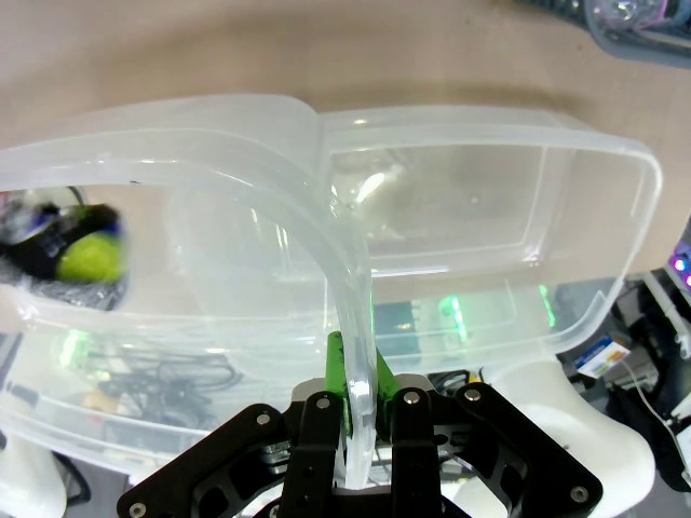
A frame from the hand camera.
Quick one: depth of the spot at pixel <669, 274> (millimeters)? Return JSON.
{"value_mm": 1508}

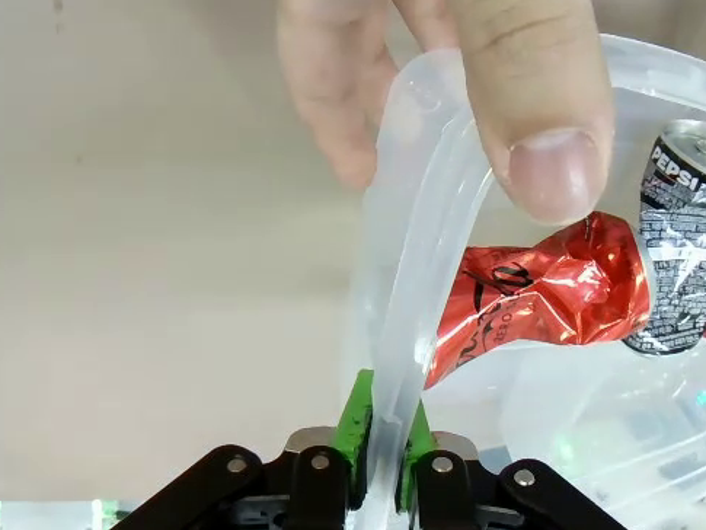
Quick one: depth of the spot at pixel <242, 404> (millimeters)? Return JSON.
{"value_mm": 413}

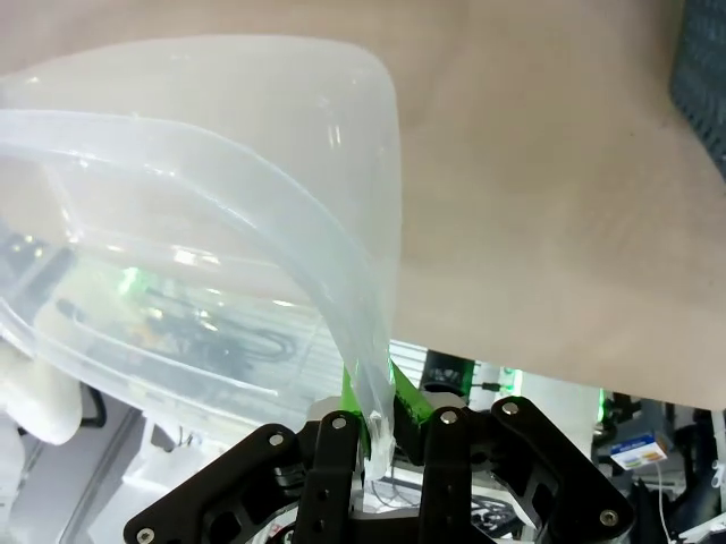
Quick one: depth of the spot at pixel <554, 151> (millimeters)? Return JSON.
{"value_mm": 242}

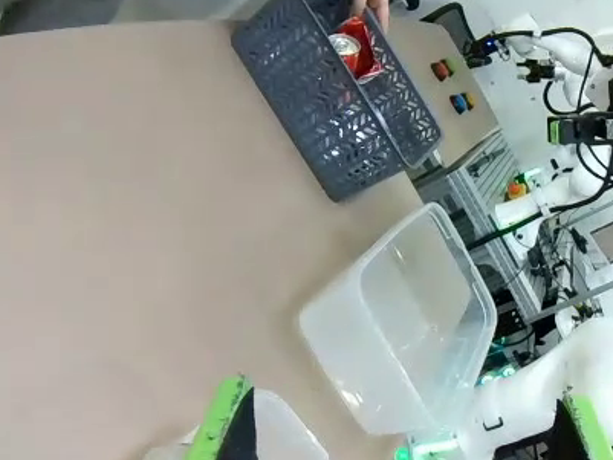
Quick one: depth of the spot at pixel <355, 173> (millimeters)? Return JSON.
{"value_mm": 727}

